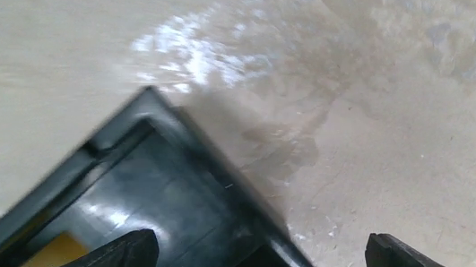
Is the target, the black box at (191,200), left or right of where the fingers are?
left
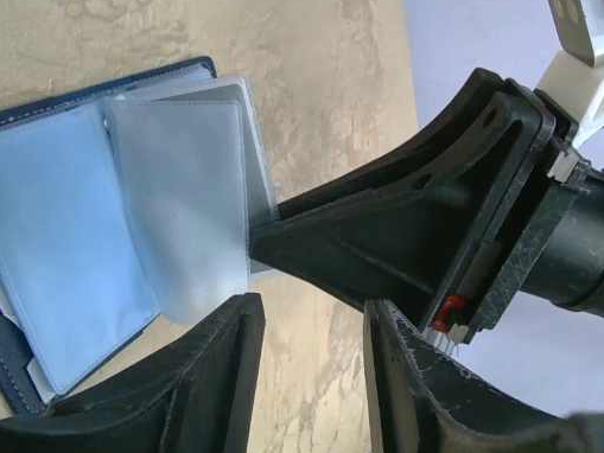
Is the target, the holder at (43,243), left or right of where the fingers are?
left
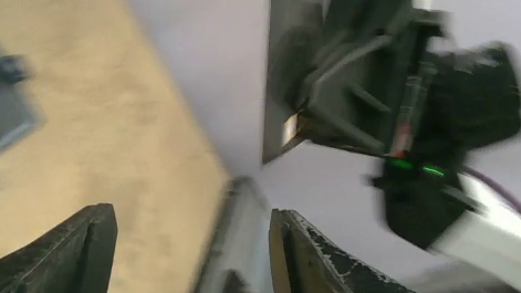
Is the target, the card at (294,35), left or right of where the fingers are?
right
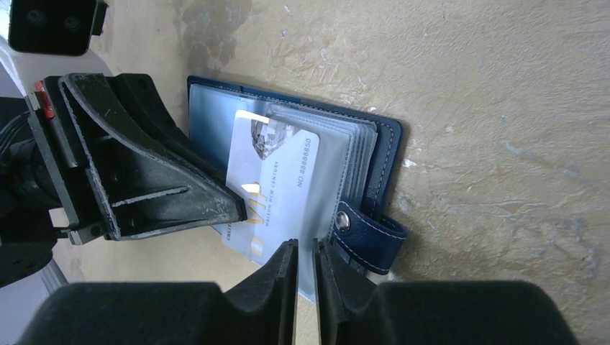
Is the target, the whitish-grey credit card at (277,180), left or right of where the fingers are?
left
